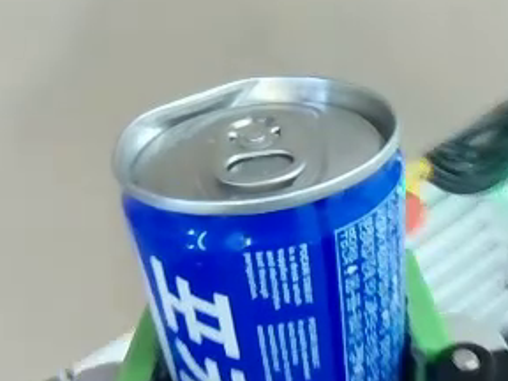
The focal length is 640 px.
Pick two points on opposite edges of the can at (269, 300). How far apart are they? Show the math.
Actual span ≈ 4.5 cm
Endpoints: (157, 326), (405, 270)
Span in pixels = sqrt((405 - 157)^2 + (326 - 270)^2) = 254 px
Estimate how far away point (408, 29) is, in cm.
40.0
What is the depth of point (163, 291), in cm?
10.4
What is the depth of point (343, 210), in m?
0.096
